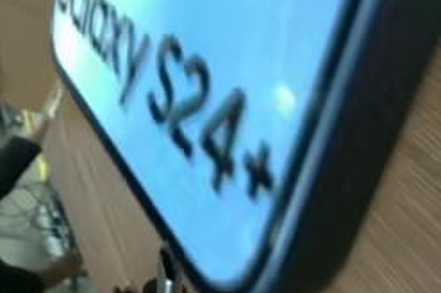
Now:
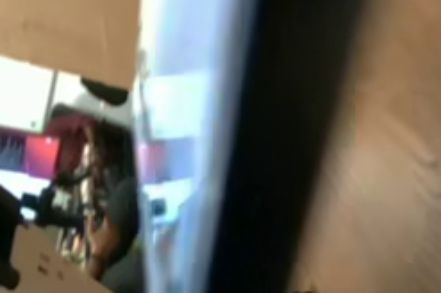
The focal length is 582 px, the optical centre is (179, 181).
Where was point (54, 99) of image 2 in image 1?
out of view
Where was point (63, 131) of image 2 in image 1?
out of view
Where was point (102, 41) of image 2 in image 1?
out of view
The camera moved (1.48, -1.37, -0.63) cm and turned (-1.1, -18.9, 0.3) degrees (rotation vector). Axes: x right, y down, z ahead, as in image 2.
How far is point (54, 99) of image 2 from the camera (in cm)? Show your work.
Match in image 1: out of view, so can't triangulate
Depth by eye ≈ 390.1 cm
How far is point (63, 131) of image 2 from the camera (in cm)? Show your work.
Match in image 1: out of view, so can't triangulate
Depth by eye ≈ 369.9 cm
